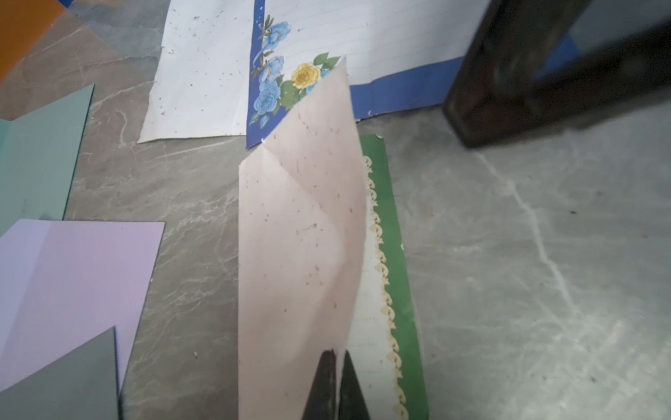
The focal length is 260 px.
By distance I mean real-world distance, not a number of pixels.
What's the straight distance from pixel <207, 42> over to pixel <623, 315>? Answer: 27.2 centimeters.
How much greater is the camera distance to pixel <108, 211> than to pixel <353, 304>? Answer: 7.0 centimeters.
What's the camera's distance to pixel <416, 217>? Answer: 11.5 centimeters.
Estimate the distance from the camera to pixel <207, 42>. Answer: 20.3 centimeters.
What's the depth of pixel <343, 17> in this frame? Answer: 16.5 centimeters.
